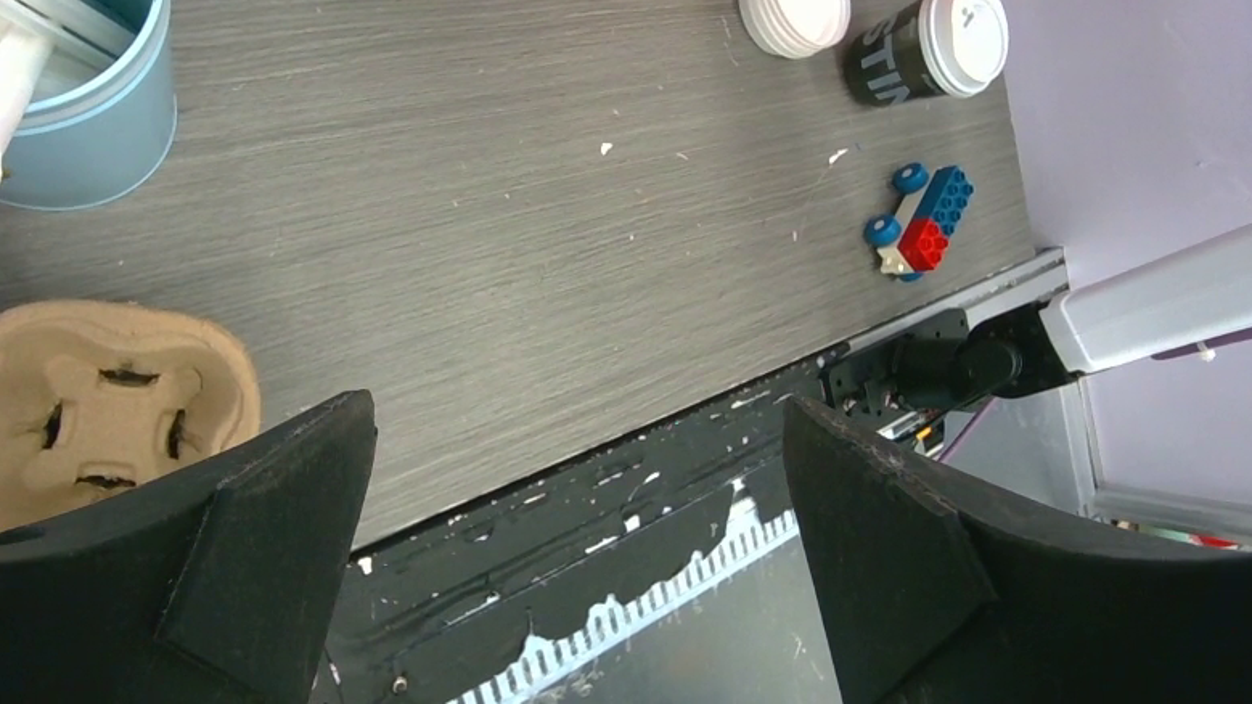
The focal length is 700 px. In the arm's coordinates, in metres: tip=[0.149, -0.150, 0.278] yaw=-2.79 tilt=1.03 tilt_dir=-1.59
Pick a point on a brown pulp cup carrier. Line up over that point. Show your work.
Brown pulp cup carrier: pixel (79, 397)
Spot straight below the gripper: (333, 378)
Gap right in the picture ~ -0.112 m
Gap up in the picture ~ -0.006 m
Picture right, in the arm's axes = (cos(yaw), sin(yaw)) = (cos(-2.79), sin(-2.79)) = (-0.939, -0.344)
Picture up, in the arm's axes = (-sin(yaw), cos(yaw)) = (0.344, -0.939)
Move = gap right * picture right + gap up * picture up = -0.112 * (-0.939, -0.344) + (-0.006) * (0.344, -0.939) = (0.103, 0.044) m
Target = tip + move = (0.149, -0.150) + (0.103, 0.044) = (0.252, -0.106) m
Length of the move = sqrt(0.103**2 + 0.044**2) = 0.112 m
Lined up before the move (within 0.02 m)? 0.112 >= 0.02, so no
